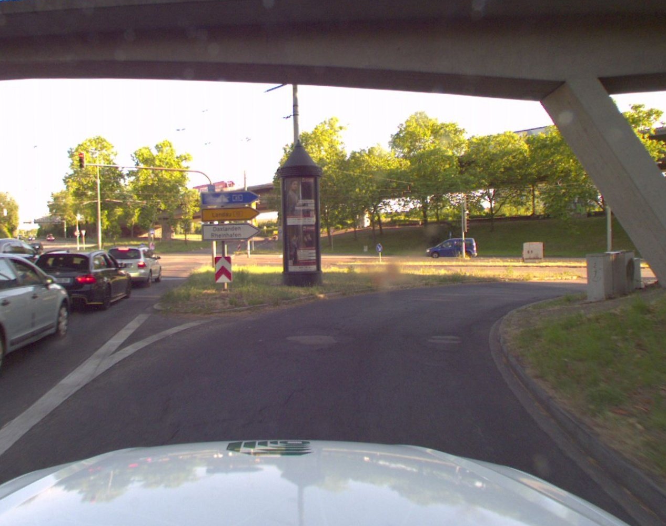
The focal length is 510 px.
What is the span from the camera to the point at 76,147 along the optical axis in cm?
7060

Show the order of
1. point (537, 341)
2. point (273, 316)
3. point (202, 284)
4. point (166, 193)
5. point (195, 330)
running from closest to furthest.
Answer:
point (537, 341), point (195, 330), point (273, 316), point (202, 284), point (166, 193)

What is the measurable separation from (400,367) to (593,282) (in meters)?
7.95

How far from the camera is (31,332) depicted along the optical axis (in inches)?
258

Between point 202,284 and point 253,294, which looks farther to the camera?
point 202,284

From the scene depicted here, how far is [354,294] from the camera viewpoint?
57.8 ft

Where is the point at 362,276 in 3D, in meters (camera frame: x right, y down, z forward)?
(1.13, 0.58, 23.82)

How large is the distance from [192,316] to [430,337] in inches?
197

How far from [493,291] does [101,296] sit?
14.5 m

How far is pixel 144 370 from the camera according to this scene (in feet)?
20.9

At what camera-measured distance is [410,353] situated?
8.04m

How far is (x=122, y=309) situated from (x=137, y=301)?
200cm

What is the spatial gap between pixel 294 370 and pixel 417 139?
6891 cm

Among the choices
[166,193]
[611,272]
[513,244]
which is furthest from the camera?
[166,193]

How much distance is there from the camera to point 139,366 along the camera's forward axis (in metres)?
6.52

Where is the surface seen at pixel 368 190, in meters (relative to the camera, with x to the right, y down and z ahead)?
(3.81, -8.80, 62.84)

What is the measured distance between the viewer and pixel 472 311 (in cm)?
1432

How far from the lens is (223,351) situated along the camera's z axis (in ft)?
25.1

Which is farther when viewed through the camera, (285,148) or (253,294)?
(285,148)

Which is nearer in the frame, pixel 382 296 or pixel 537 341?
pixel 537 341

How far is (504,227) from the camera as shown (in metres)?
76.1

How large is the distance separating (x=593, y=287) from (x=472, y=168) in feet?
215

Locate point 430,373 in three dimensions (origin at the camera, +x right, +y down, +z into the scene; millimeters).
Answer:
(1170, 1385, 6805)
